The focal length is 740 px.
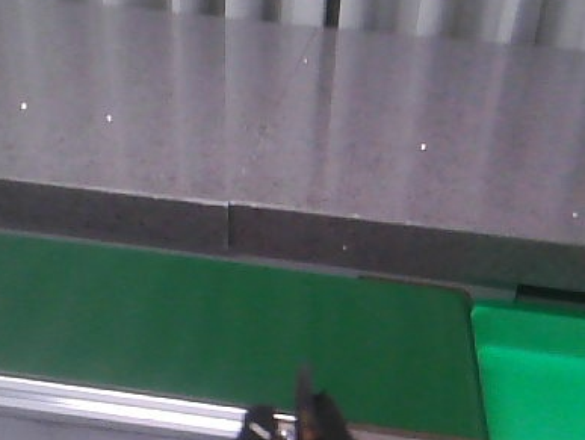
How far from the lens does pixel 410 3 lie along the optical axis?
3.698 feet

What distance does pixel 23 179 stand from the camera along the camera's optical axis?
1.878 feet

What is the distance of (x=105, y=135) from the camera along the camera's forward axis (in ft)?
2.184

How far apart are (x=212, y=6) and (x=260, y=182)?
0.667 meters

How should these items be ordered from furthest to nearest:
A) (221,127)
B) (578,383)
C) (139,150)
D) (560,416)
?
(221,127), (139,150), (578,383), (560,416)

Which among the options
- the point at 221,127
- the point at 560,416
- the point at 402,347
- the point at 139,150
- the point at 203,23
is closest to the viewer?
the point at 402,347

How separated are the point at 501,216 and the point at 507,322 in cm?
8.0

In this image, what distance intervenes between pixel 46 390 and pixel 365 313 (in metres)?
0.200

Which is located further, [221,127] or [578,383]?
[221,127]

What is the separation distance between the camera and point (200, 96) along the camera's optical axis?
31.03 inches

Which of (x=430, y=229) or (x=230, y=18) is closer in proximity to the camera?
(x=430, y=229)

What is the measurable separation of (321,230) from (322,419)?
457 millimetres

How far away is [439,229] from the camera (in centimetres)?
54.6

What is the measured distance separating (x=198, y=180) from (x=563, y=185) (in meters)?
0.304

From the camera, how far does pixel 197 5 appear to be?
45.93 inches

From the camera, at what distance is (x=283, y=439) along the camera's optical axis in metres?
0.100

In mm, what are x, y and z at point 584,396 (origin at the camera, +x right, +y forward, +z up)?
(207, 530, -126)

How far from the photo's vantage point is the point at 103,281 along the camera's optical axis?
492mm

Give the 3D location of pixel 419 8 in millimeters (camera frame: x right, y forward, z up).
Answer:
(186, 1121, 310)

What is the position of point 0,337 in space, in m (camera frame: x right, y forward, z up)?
(-0.171, 0.432, -0.069)

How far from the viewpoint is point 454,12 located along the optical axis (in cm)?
114.3

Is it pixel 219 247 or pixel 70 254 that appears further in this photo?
pixel 219 247

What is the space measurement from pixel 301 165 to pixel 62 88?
297 millimetres
